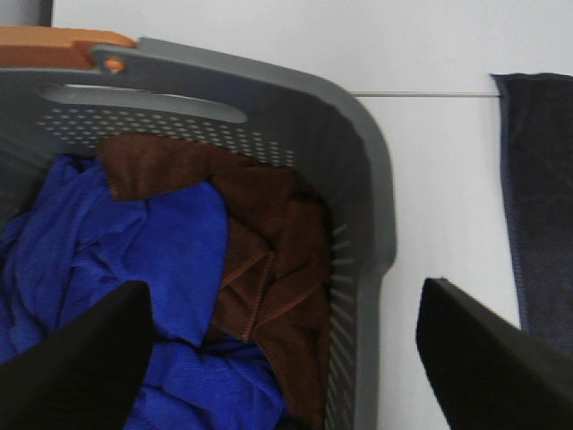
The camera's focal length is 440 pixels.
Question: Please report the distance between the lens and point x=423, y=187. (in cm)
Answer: 38.8 cm

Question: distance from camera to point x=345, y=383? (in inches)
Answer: 9.6 in

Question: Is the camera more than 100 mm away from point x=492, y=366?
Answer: no

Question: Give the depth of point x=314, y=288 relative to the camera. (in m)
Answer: 0.314 m

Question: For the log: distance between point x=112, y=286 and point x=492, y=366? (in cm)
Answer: 26.4 cm

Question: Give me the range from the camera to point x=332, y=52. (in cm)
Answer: 40.8 cm

